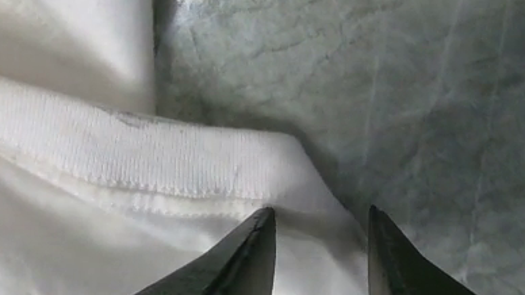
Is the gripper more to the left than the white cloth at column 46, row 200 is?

No.

